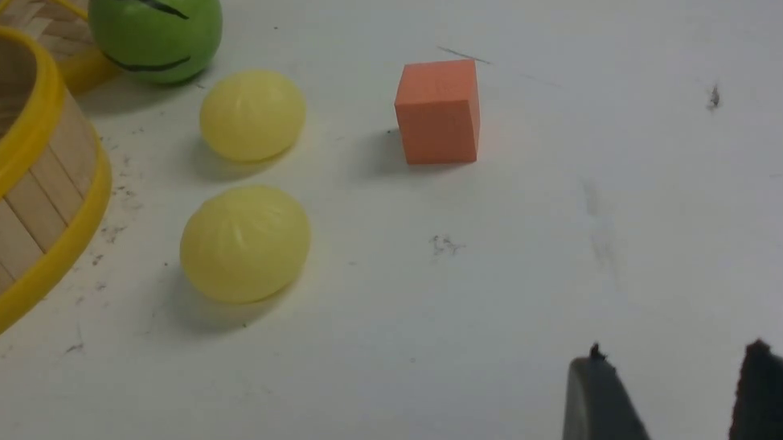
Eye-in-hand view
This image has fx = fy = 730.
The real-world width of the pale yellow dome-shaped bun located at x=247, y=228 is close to 2.1 inches.
